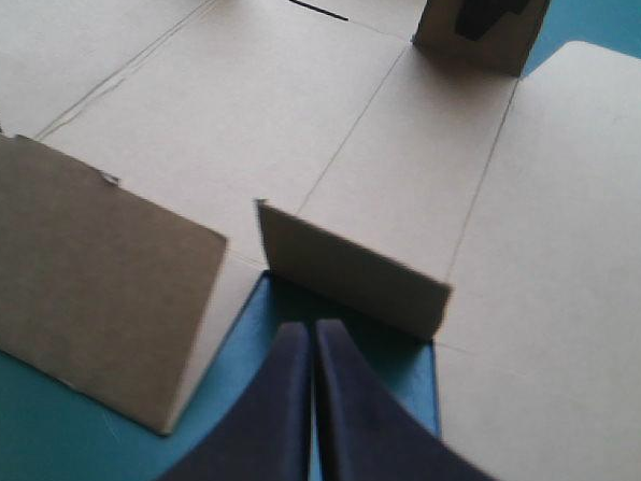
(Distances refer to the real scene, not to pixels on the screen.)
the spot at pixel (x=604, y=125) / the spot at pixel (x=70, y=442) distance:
44.2 cm
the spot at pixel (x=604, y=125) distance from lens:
44.5 cm
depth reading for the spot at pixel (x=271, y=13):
48.3 cm
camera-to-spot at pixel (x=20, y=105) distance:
37.1 cm
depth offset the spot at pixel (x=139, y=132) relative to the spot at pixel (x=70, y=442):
12.4 cm
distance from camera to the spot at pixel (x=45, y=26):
42.9 cm
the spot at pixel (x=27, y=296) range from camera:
27.5 cm
